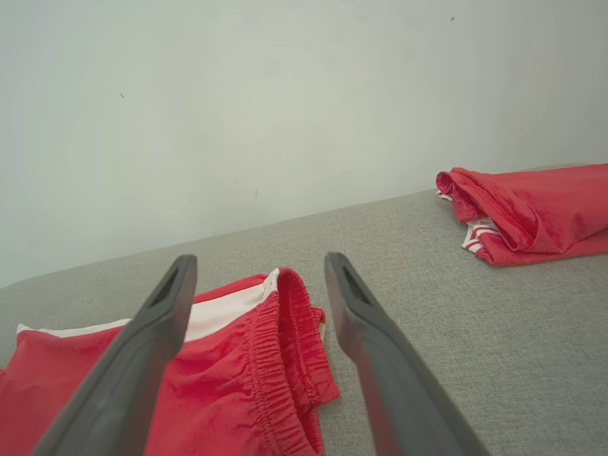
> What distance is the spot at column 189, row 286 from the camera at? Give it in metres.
0.097 meters.
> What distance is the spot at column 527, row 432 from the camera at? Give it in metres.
0.164 meters.
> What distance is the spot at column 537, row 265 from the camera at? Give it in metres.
0.270 meters.
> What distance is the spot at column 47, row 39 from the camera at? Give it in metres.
0.546 meters.
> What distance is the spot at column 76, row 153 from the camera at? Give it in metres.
0.624 meters.
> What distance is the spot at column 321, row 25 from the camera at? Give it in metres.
0.545 meters.
